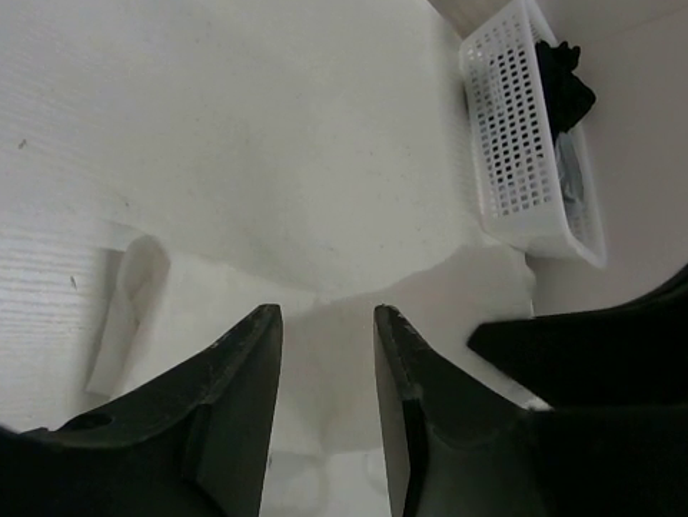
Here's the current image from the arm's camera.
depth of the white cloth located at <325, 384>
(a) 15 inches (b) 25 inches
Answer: a
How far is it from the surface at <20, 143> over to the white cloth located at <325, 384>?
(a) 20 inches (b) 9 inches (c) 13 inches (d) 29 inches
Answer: b
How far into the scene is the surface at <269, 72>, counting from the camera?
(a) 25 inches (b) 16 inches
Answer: b
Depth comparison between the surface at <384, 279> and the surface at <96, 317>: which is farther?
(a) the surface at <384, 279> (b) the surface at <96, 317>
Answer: a
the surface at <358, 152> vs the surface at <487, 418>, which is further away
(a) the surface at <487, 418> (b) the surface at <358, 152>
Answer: b
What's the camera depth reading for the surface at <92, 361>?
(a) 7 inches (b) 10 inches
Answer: b
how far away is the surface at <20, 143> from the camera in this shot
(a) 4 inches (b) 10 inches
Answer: b
